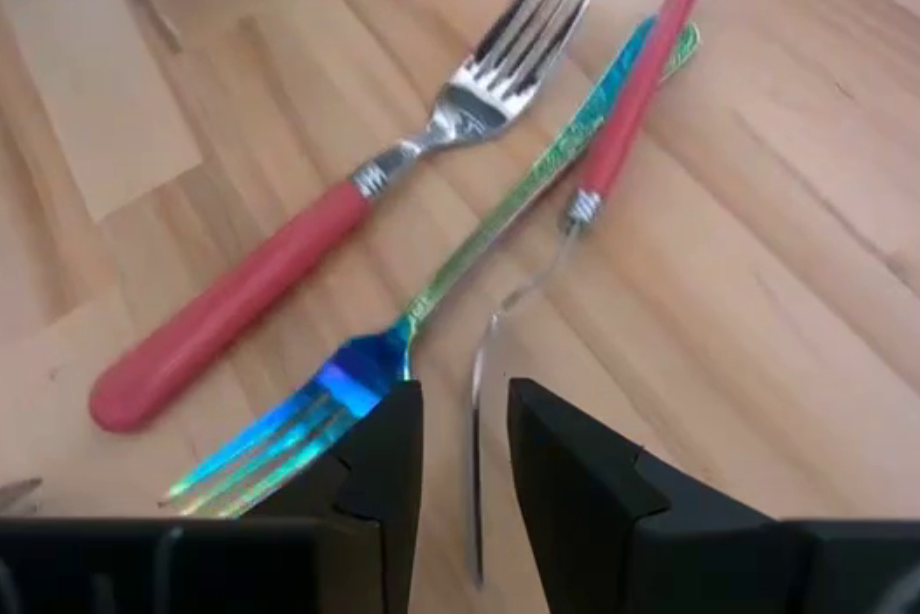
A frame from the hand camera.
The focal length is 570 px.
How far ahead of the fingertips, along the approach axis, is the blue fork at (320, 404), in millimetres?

Along the gripper's pointing direction, the blue fork at (320, 404) lies ahead of the fingertips by 34 mm.

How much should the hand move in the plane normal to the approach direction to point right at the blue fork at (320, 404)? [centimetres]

The sideways and vertical offset from the gripper's axis to the blue fork at (320, 404) is 3.6 cm left and 2.2 cm down.

